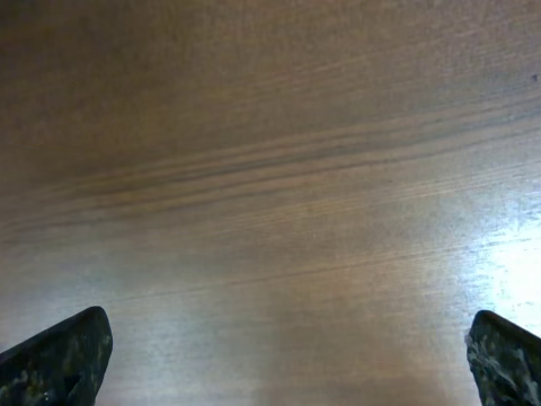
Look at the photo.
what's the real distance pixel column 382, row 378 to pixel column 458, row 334 Approx. 7.2 centimeters.
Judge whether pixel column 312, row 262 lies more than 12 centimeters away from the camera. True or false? True.
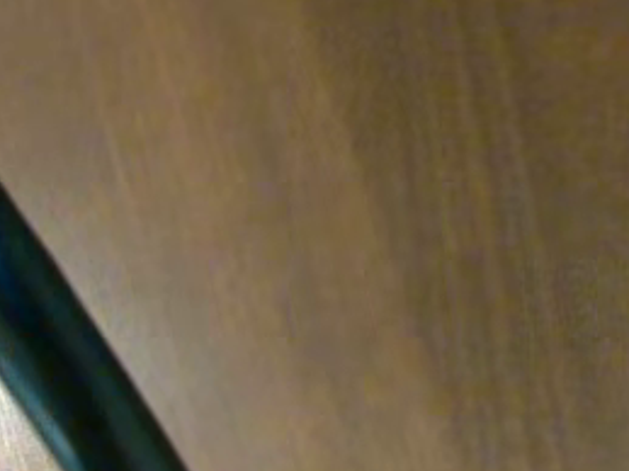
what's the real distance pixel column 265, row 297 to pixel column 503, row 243 Approx. 9.3 centimeters.
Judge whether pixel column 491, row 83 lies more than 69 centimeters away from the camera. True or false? False.
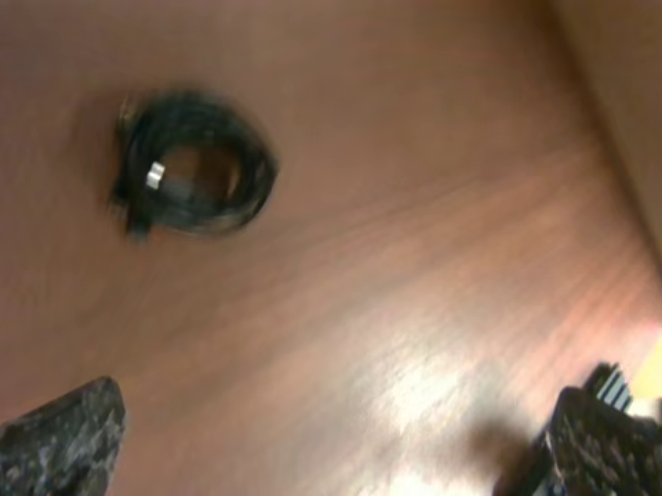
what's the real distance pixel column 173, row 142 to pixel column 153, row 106 Approx. 2.9 centimeters.
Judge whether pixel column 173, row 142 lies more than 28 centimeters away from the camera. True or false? True.
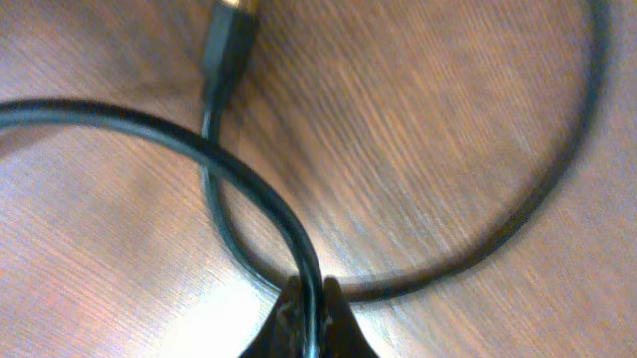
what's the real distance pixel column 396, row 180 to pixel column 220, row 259 Approx. 6.8 centimeters.
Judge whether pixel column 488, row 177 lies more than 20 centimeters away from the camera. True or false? False.
